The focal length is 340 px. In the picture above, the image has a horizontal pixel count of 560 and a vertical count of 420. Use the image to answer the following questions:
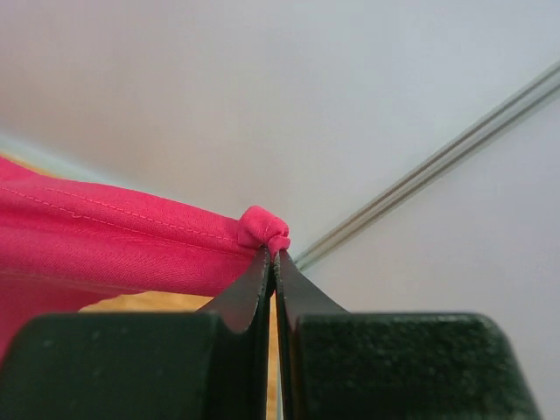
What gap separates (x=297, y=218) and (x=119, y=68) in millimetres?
430

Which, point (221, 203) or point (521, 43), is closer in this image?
point (521, 43)

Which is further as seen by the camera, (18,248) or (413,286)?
(413,286)

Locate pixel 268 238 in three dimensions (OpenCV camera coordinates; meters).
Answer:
(-0.003, 0.012, 0.141)

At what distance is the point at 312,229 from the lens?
29.84 inches

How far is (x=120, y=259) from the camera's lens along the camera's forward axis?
0.466ft

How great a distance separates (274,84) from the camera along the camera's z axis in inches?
19.78

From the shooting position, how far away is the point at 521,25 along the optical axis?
42.9 cm

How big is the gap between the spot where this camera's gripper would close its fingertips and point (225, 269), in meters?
0.023

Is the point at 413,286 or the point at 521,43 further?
the point at 413,286

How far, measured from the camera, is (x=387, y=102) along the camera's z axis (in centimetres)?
51.6

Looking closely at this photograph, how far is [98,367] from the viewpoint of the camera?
0.098 ft

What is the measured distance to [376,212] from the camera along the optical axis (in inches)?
26.09

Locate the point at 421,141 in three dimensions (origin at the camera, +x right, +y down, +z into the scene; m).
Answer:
(0.243, -0.112, 0.564)

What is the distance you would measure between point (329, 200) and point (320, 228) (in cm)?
9.2

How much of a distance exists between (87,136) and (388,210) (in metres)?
0.560

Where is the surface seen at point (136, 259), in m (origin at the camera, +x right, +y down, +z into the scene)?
(-0.059, 0.022, 0.144)

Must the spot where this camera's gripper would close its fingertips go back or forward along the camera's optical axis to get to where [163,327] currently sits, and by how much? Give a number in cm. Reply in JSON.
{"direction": "back", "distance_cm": 11.7}

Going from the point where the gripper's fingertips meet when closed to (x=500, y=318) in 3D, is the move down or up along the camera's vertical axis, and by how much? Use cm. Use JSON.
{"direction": "down", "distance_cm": 11.6}

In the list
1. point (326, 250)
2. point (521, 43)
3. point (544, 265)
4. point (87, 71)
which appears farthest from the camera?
point (326, 250)

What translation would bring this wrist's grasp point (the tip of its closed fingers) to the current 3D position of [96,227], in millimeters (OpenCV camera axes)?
(-76, -12, -5)

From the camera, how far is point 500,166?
1.611ft

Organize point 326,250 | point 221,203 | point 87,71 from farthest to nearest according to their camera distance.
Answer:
point 326,250 > point 221,203 > point 87,71

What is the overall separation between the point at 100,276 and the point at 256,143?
1.533ft

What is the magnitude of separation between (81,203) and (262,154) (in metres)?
0.474

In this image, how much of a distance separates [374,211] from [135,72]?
1.573 feet

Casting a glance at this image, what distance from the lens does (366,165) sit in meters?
0.610
